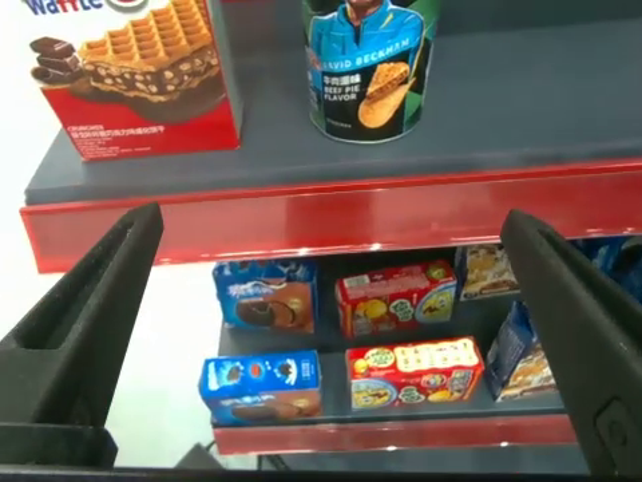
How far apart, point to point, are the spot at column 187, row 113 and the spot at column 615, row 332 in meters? Approx. 0.211 metres
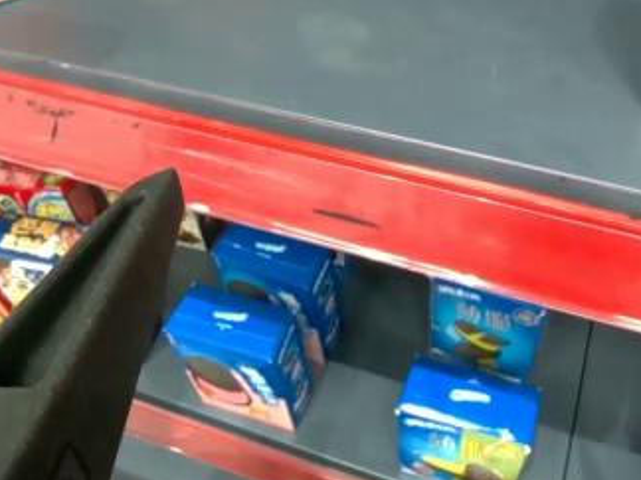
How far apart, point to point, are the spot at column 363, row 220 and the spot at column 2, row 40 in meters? Approx. 0.187 metres
